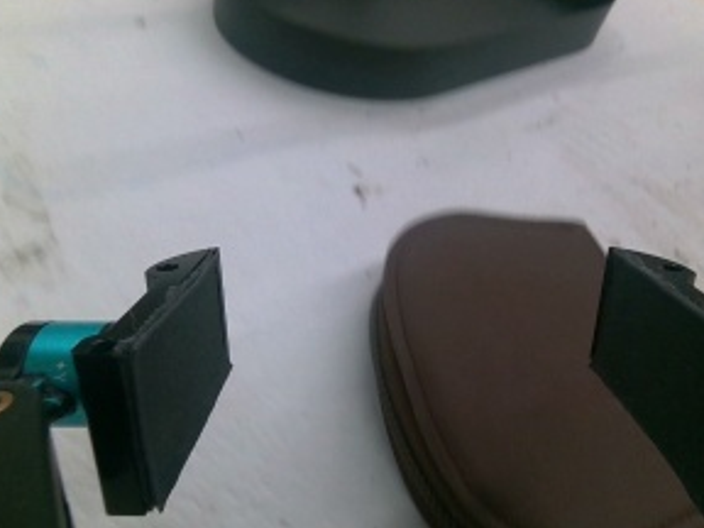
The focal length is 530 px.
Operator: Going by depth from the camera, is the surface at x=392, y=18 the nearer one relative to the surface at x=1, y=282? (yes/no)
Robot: No.
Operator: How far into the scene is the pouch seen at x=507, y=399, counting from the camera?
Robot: 14.8 cm.
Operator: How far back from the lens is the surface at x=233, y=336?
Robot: 16.3 cm.
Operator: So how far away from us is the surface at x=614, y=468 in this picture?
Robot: 13.7 cm.
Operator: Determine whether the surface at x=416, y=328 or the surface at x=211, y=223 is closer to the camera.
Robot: The surface at x=416, y=328.
